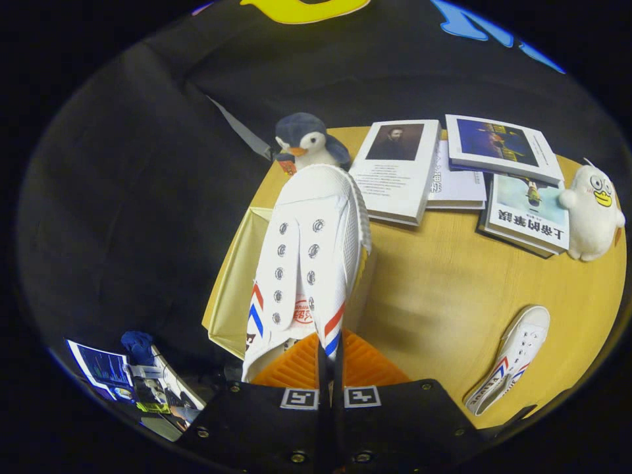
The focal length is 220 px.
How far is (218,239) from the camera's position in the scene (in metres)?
0.928

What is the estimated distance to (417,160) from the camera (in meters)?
0.340

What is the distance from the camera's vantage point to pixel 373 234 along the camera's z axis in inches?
16.17

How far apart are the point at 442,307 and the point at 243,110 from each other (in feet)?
3.137

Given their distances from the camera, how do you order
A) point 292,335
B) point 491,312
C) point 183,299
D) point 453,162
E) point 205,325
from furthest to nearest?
point 183,299 → point 205,325 → point 453,162 → point 491,312 → point 292,335

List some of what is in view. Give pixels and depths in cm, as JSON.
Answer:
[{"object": "open box", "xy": [232, 283], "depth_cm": 33.3}, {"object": "worktop", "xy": [449, 289], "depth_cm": 30.2}]

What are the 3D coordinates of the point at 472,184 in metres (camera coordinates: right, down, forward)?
(0.263, -0.107, 0.289)

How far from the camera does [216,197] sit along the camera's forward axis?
86.4 centimetres

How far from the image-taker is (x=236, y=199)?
0.941m

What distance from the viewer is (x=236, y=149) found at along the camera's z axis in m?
0.848

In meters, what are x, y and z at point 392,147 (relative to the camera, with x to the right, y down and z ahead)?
(0.152, -0.214, 0.390)

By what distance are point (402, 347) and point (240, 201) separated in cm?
92.1

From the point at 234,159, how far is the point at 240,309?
30.73 inches

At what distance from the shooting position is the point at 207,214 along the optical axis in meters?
0.853

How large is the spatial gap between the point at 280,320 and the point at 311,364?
0.155ft

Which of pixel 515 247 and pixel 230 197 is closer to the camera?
pixel 515 247

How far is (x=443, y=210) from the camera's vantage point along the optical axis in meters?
0.361

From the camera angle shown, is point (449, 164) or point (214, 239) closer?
point (449, 164)
